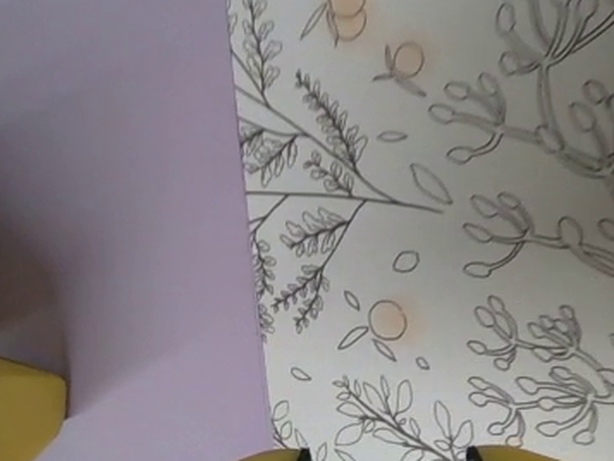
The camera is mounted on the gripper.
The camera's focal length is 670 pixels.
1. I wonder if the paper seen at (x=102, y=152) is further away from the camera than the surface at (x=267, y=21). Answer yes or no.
yes
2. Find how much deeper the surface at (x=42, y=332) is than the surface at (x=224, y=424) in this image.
3.8 centimeters
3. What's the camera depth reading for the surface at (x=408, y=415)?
14.4 centimeters
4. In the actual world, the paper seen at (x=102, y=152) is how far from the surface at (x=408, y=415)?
11.0 centimeters
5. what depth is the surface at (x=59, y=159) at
20.2 centimeters
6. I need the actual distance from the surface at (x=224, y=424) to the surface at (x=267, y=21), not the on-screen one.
10.0 centimeters
